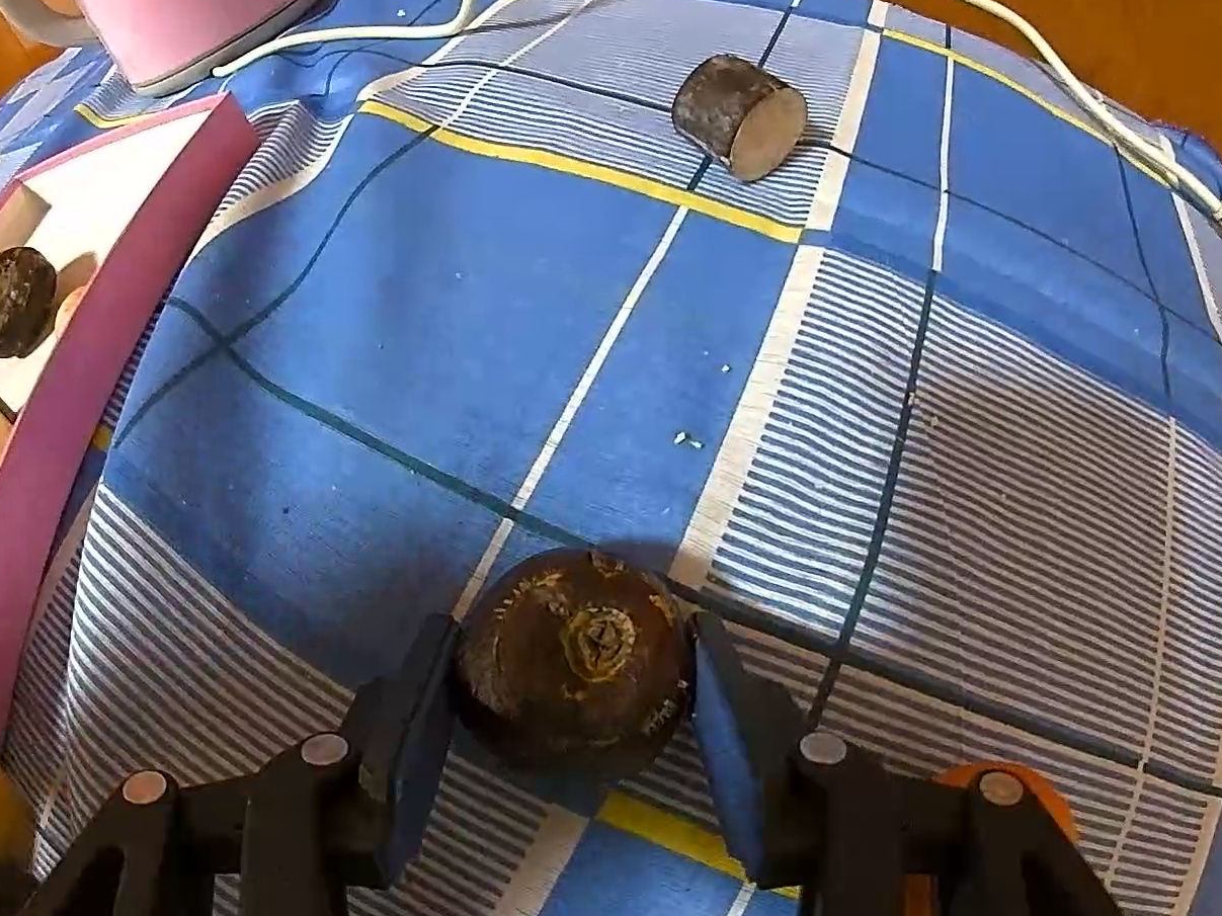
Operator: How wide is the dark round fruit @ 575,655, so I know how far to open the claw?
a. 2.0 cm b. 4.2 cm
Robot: b
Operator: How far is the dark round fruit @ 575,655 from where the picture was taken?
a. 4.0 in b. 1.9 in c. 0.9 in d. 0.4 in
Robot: a
